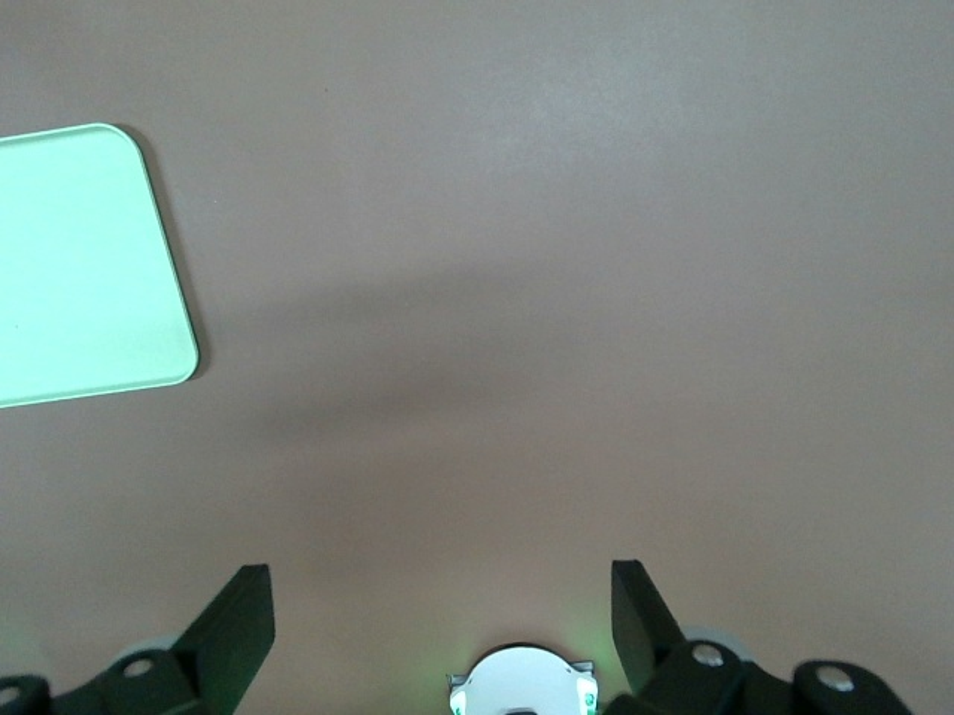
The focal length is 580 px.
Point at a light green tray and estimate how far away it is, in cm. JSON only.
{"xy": [94, 319], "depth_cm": 60.5}
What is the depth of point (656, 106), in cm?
53.9
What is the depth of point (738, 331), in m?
0.597
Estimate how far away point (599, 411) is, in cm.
62.6
